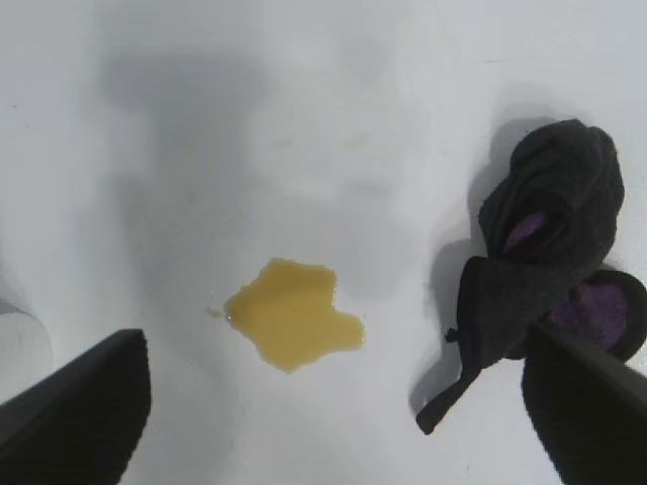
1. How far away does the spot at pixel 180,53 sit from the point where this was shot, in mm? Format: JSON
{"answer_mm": 300}
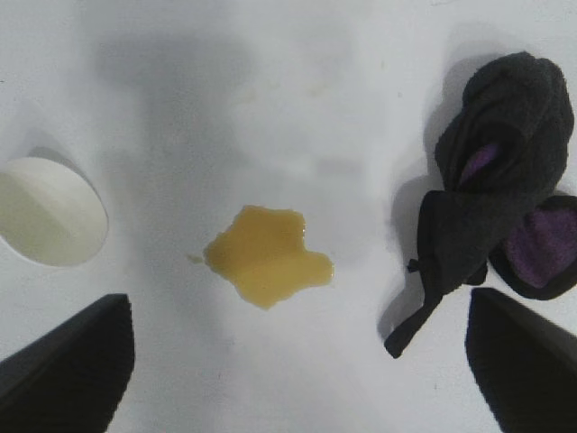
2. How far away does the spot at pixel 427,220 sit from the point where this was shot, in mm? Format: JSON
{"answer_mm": 214}
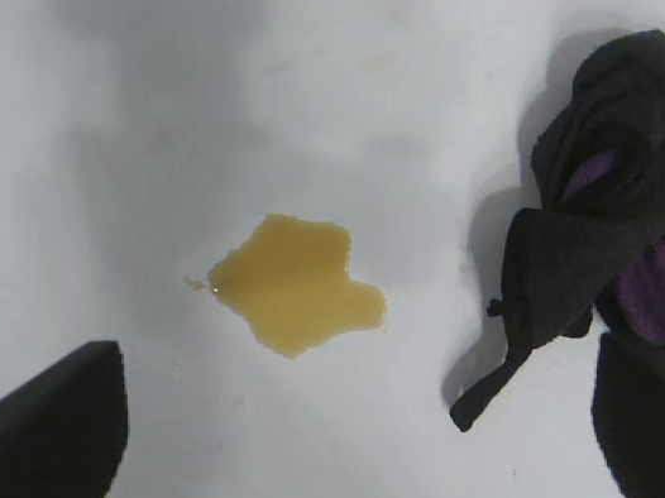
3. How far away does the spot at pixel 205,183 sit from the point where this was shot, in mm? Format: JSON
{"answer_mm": 290}
